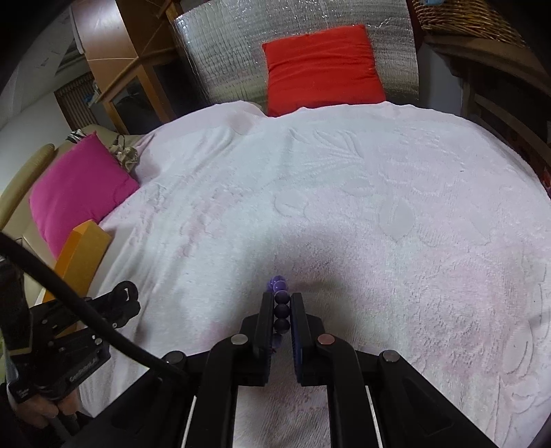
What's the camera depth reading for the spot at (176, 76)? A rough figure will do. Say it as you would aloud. Six hundred ninety millimetres.
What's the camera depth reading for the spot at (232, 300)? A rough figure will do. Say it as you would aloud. One hundred eighty millimetres.
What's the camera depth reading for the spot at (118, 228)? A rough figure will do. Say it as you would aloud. Three hundred sixty-six millimetres.
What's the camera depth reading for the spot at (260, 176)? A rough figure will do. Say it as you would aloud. Two hundred ninety-two millimetres.
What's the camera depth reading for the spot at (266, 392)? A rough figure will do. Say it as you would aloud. One hundred twenty-three millimetres.
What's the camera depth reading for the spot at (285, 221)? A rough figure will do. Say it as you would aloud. Two hundred nineteen millimetres.
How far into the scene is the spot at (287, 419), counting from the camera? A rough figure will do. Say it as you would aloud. One hundred seven millimetres.
